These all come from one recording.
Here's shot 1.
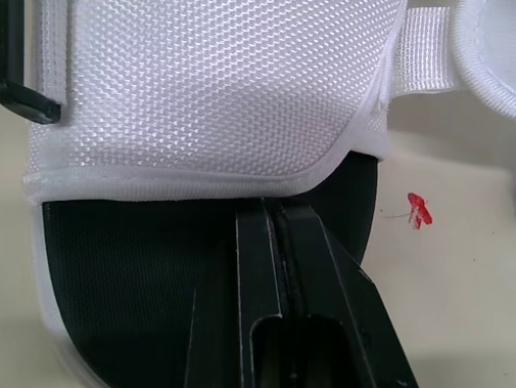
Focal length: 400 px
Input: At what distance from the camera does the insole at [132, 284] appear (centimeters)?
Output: 8.8
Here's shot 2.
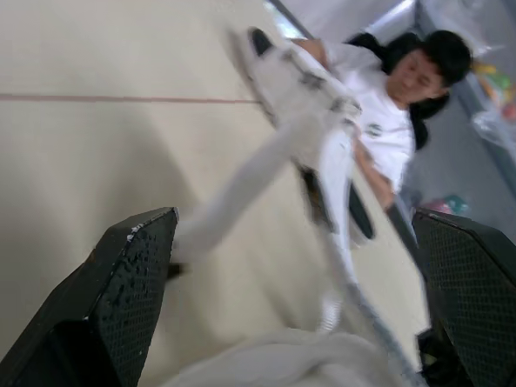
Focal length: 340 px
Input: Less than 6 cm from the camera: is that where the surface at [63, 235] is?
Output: no
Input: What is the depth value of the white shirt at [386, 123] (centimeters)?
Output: 113.5
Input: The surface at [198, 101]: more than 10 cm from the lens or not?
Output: yes
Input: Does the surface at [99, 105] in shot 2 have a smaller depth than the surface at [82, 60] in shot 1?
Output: no
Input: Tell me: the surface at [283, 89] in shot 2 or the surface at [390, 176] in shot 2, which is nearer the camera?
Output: surface at [283, 89] in shot 2
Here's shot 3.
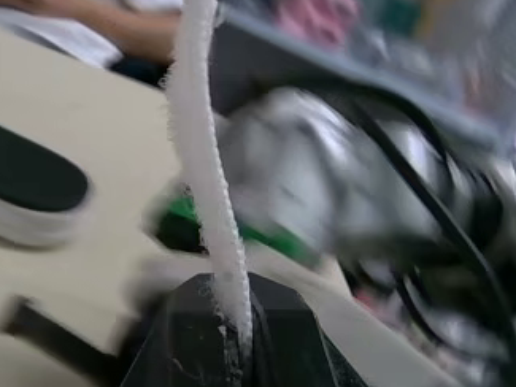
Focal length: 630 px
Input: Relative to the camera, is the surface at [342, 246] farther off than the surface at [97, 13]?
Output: no
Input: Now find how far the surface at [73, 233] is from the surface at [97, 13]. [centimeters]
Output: 75.4
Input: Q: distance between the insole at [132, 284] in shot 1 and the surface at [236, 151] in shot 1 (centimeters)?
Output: 3.8
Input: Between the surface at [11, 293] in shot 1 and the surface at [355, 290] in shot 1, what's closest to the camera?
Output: surface at [355, 290] in shot 1
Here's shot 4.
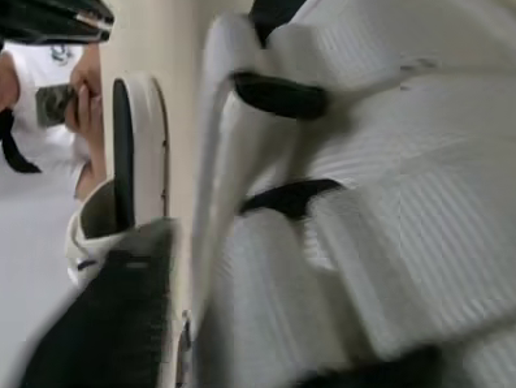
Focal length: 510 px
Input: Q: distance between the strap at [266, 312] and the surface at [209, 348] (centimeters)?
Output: 1.1
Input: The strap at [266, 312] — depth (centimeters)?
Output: 6.7
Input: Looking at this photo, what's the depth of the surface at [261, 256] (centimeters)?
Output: 7.2
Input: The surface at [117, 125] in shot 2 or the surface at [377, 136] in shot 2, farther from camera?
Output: surface at [377, 136] in shot 2
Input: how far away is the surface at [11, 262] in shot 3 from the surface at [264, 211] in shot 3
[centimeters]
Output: 17.4
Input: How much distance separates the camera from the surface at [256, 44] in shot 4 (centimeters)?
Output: 9.9
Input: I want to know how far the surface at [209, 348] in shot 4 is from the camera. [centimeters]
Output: 7.1
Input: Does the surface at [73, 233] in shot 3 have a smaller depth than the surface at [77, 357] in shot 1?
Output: no
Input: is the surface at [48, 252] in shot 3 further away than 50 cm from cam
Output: no
